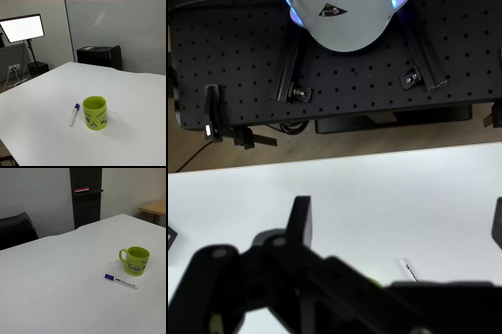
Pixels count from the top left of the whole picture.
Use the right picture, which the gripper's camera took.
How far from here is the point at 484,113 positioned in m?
1.307

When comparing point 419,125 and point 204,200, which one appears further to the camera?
point 419,125

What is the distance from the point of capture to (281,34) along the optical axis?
1.974ft

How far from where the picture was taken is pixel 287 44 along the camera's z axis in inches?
23.05

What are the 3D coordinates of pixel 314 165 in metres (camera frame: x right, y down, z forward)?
(-0.039, -0.002, 0.655)

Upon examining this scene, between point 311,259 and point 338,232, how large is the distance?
1.810ft

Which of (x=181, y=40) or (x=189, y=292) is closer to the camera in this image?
(x=189, y=292)

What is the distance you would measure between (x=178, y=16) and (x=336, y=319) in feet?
2.347

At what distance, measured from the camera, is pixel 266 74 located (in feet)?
2.003

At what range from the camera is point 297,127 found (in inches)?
56.85

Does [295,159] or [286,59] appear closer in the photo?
[286,59]

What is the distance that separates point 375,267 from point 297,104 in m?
0.330

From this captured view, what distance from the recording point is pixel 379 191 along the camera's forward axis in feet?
2.049

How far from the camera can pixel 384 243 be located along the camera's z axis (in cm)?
62.5

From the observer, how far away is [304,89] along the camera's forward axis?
23.13 inches

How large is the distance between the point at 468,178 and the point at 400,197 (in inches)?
4.76

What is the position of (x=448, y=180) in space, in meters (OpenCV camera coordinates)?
(0.199, 0.024, 0.593)
